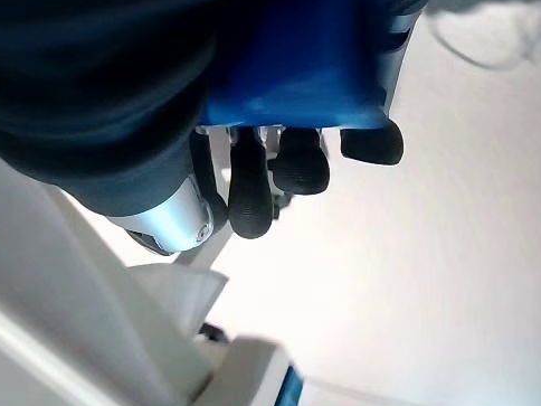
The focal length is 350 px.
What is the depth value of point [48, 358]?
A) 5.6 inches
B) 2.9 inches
A) 5.6 inches
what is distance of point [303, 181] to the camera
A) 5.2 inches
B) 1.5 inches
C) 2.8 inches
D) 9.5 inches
A) 5.2 inches
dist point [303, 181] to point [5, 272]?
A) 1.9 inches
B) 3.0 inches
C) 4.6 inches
C) 4.6 inches
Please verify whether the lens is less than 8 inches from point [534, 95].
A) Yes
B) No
B) No
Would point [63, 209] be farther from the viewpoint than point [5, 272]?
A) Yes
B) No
A) Yes
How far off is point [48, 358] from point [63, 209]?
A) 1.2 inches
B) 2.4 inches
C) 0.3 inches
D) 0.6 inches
B) 2.4 inches
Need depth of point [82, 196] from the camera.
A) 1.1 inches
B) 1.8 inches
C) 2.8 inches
C) 2.8 inches
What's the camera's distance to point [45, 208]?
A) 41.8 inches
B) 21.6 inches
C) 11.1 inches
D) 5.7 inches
D) 5.7 inches
